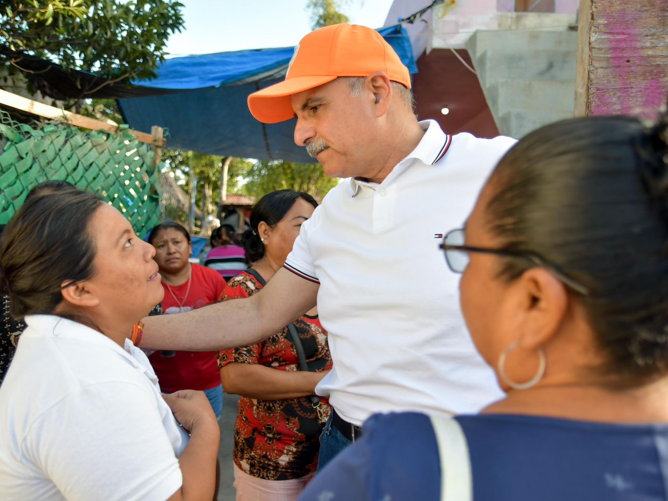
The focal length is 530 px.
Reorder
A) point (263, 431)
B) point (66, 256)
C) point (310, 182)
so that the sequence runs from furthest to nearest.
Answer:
point (310, 182), point (263, 431), point (66, 256)

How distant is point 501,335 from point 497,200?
19 centimetres

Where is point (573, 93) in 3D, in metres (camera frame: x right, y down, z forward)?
(2.05, -1.34, 4.61)

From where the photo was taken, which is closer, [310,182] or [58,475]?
[58,475]

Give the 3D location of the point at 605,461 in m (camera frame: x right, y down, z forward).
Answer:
(0.32, 0.25, 0.64)

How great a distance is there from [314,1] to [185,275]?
12287 mm

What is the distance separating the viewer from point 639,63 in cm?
240

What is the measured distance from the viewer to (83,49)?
513 cm

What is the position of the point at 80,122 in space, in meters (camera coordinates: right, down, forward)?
(-1.99, -1.00, 4.15)

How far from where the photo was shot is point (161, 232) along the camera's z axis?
14.1 feet

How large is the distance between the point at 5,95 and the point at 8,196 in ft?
2.33

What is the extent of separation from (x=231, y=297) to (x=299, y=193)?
82cm

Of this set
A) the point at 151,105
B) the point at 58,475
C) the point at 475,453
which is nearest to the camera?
the point at 475,453

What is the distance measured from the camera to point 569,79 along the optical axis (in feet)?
15.9

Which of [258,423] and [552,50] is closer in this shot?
[258,423]

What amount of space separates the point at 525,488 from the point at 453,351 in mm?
889

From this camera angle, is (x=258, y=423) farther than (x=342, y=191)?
Yes

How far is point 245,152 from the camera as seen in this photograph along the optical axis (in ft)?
29.0

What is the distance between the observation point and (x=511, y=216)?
705 millimetres

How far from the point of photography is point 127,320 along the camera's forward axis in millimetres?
1568

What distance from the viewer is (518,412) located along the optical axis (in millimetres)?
696

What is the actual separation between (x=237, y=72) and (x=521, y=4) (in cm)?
433

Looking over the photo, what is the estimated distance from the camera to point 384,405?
5.33 feet
